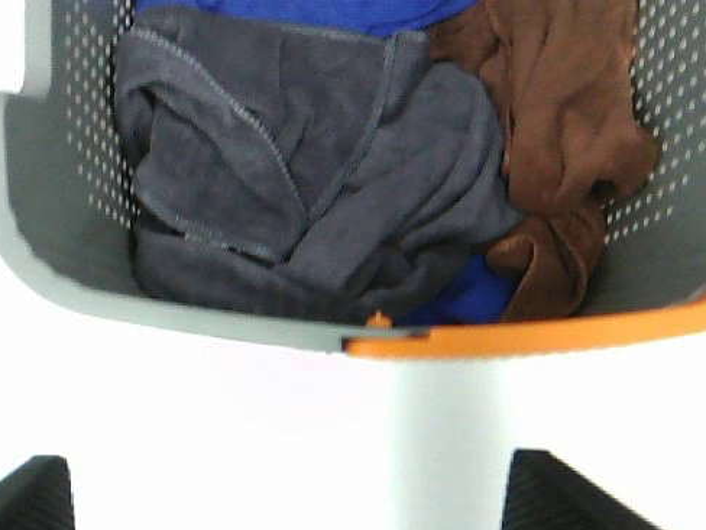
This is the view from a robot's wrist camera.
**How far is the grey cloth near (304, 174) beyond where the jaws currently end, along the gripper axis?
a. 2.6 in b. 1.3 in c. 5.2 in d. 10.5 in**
d

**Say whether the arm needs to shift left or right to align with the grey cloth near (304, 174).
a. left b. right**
b

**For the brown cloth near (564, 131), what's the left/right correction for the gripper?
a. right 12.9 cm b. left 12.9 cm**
a

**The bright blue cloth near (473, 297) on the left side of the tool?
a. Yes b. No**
b

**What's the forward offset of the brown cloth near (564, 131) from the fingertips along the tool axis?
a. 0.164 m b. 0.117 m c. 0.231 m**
c

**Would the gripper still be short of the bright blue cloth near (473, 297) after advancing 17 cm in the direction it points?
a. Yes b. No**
a

